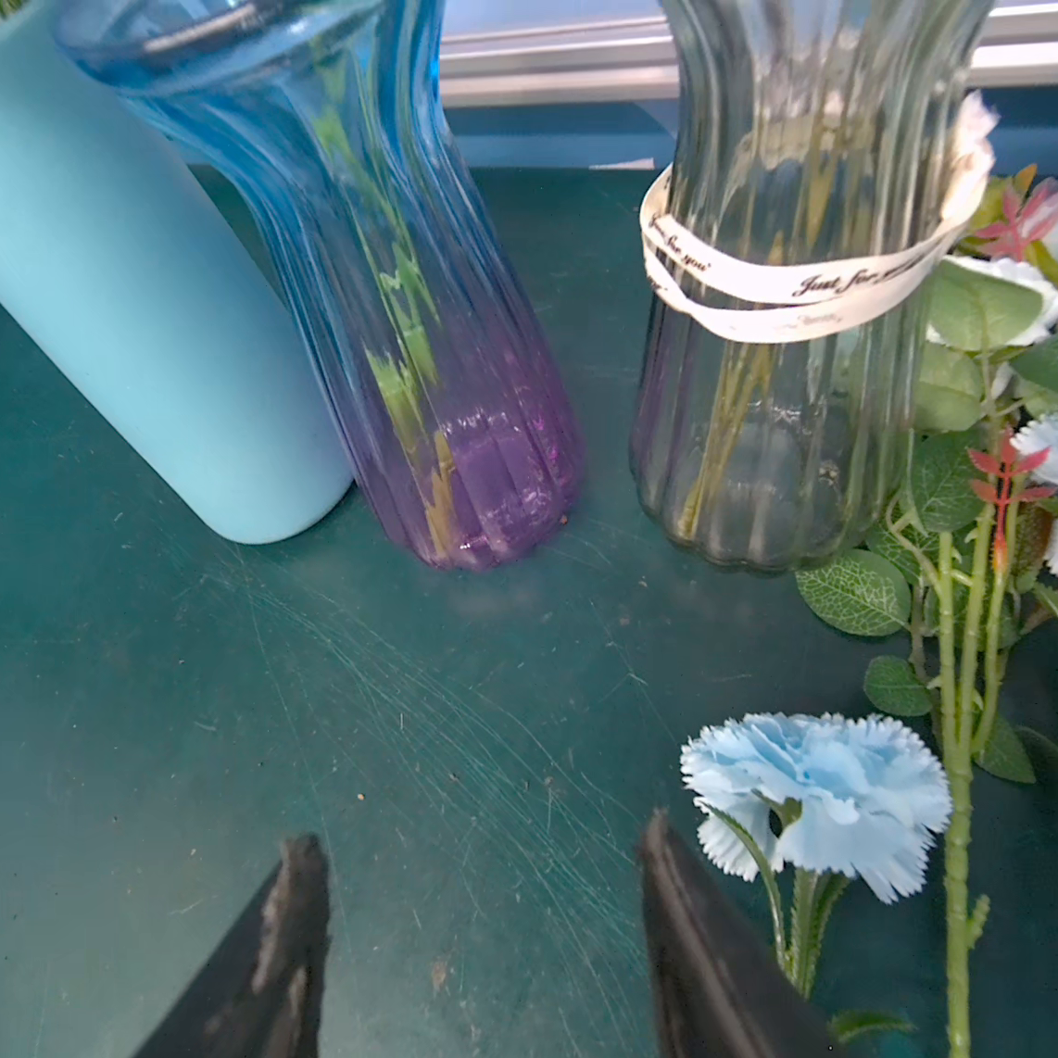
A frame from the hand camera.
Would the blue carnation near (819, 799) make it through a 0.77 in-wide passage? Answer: No
